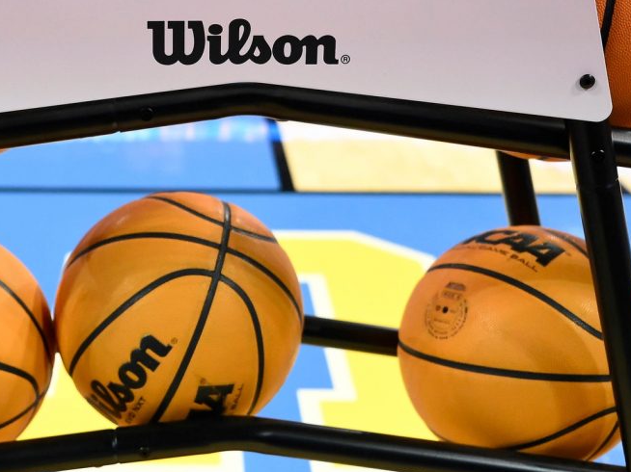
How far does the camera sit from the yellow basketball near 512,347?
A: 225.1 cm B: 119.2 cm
B: 119.2 cm
